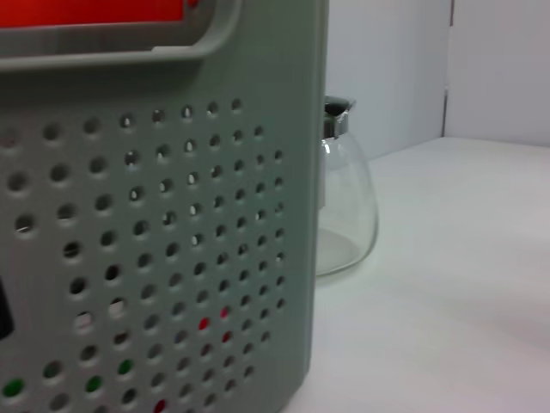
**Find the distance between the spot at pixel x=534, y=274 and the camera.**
Roughly 365 millimetres.

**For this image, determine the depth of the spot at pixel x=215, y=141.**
The camera is 167 millimetres from the spot at pixel x=215, y=141.

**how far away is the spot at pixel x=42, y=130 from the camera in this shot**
Approximately 125 millimetres.

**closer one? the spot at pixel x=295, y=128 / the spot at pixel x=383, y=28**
Should be the spot at pixel x=295, y=128.

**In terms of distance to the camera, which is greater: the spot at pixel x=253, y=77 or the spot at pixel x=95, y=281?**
That would be the spot at pixel x=253, y=77.

